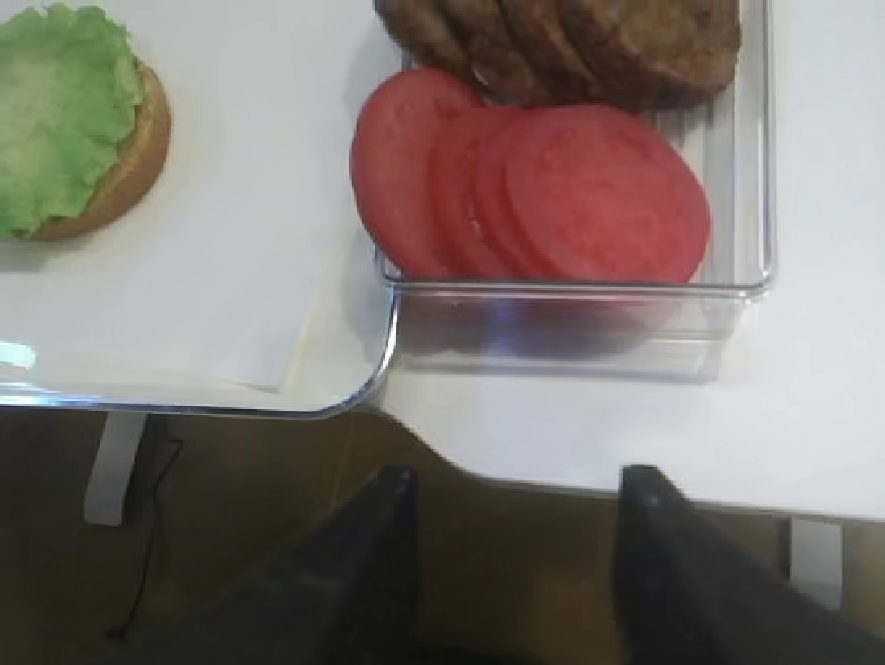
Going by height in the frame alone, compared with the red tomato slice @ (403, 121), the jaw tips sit lower.
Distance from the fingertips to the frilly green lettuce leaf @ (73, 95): 13 inches.
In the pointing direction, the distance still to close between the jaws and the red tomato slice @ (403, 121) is 7 inches.
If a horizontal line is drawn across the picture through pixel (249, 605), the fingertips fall above it.
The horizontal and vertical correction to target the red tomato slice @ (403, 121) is 2 inches to the left and 2 inches up.
